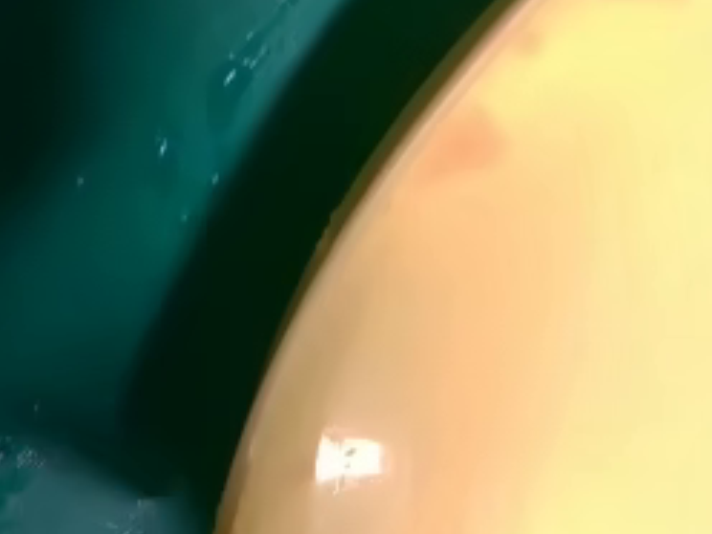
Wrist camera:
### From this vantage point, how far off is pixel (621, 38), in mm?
93

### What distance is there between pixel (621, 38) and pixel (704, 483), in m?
0.056

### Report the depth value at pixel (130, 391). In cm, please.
9.5

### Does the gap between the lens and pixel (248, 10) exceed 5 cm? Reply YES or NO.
YES

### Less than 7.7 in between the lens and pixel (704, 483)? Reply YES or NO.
YES

